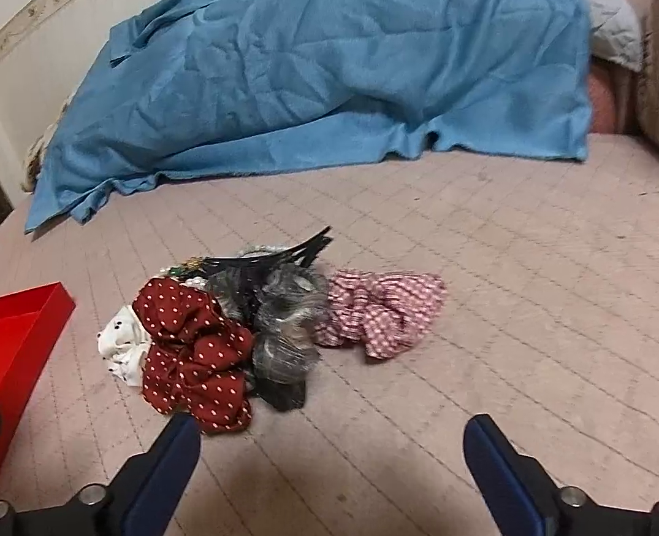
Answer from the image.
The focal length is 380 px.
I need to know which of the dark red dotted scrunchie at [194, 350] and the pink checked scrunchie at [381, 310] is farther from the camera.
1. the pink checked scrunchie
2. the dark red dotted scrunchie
1
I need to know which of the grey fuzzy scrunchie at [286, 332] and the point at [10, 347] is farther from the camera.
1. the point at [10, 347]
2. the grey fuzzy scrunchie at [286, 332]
1
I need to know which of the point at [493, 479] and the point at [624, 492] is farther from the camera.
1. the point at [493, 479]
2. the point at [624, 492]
2
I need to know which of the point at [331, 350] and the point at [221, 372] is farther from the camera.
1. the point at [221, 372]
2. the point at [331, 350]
2
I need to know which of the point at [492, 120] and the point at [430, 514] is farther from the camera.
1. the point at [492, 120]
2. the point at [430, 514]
1
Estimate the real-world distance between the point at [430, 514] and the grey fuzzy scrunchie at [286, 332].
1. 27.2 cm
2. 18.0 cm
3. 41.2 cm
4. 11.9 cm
4
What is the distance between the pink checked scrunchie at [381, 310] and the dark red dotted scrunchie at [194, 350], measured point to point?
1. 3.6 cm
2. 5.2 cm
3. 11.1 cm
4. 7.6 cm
3
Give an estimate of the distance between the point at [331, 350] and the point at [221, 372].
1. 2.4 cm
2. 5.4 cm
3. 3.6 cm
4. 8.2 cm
4
